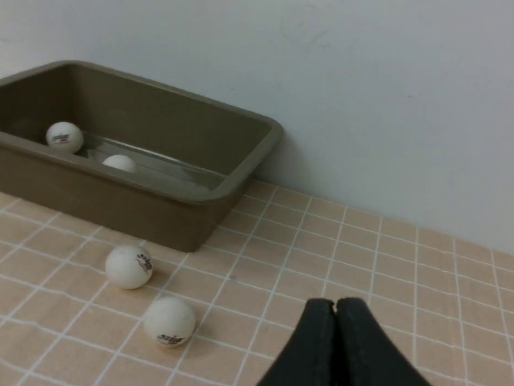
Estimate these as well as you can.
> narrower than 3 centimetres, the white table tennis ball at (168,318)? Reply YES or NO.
NO
